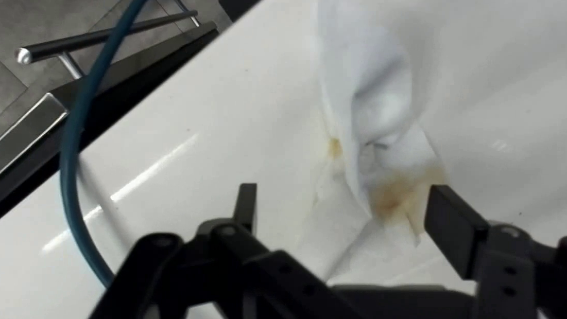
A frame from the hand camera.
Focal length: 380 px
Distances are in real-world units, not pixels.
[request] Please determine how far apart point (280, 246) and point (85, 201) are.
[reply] 12.5 cm
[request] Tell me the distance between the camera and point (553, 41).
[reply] 19.6 cm
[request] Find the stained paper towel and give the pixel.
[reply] (384, 174)
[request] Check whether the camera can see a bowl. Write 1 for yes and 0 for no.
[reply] 0
